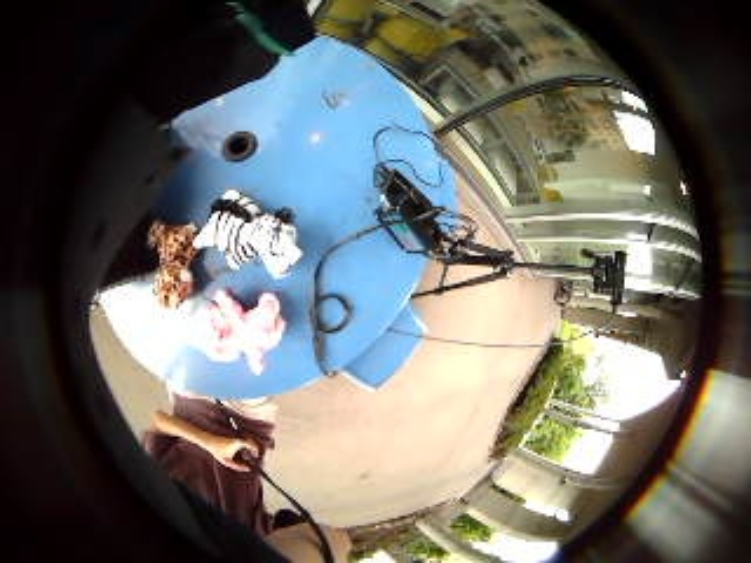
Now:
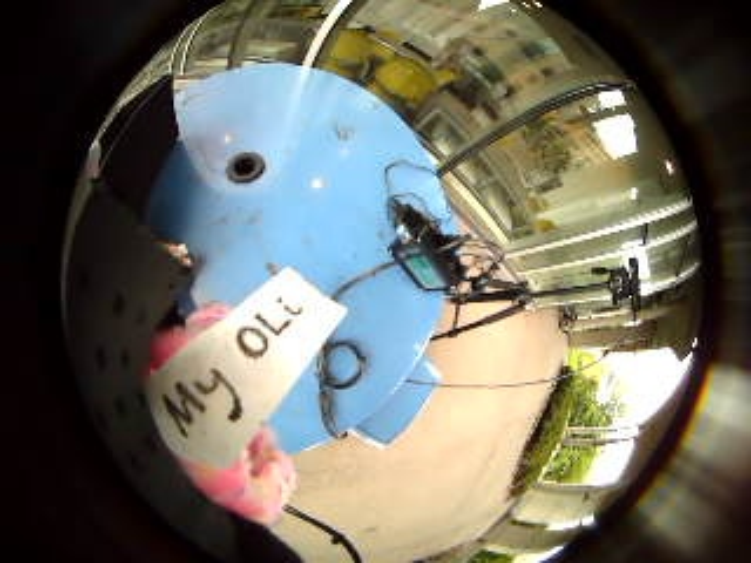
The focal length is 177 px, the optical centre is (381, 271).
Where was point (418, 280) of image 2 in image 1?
[401, 242]
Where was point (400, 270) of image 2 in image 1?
[384, 233]
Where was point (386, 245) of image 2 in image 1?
[372, 209]
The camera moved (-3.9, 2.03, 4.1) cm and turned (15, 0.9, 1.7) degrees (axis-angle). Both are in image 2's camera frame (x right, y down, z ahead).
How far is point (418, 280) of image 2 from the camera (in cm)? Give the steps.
Match in image 1: (401, 242)
Lens distortion: small
Without the rotation = (401, 242) rotated by (-15, -0.9, -1.7) degrees = (398, 288)
Disparity in x = 398 - 418 = -20 px
Pixels from centre = 398 - 381 = 17 px
Depth = (focal length × move right - pixels from centre × move ahead) / disparity = (177 × (-3.9) - 17 × 4.1) / (-20) = (-690.3 - 69.7) / (-20) = -760 / (-20) = 38.0 cm
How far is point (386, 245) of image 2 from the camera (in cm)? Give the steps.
Match in image 1: (372, 209)
Lens distortion: small
Without the rotation = (372, 209) rotated by (-15, -0.9, -1.7) degrees = (369, 258)
Disparity in x = 369 - 386 = -17 px
Pixels from centre = 369 - 381 = -12 px
Depth = (focal length × move right - pixels from centre × move ahead) / disparity = (177 × (-3.9) - (-12) × 4.1) / (-17) = (-690.3 - (-49.2)) / (-17) = -641.1 / (-17) = 37.7 cm
